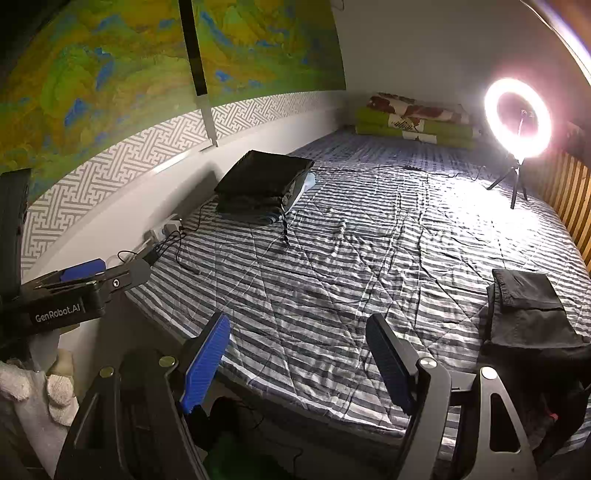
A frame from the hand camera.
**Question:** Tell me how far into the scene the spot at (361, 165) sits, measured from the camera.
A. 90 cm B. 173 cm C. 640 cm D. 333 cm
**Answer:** A

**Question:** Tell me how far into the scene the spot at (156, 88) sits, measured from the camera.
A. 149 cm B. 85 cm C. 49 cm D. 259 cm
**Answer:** C

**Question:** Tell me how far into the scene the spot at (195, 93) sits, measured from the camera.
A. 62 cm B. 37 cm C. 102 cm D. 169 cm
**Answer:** A

